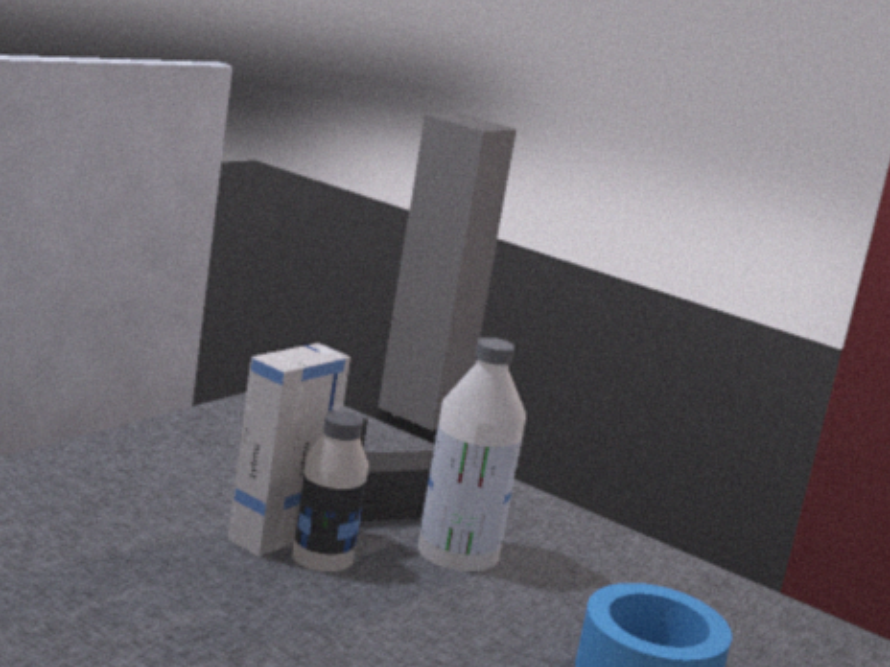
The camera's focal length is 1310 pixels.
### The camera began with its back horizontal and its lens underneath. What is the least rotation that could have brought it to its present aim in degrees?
73

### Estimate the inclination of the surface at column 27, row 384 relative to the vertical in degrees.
0

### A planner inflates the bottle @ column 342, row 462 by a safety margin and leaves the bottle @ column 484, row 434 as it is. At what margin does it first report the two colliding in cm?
6.0

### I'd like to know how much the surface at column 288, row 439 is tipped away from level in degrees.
90

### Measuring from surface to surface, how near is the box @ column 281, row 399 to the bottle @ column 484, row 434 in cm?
8.0

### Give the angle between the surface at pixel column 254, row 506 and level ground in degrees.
90

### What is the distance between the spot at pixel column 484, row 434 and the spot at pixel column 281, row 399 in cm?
16.4

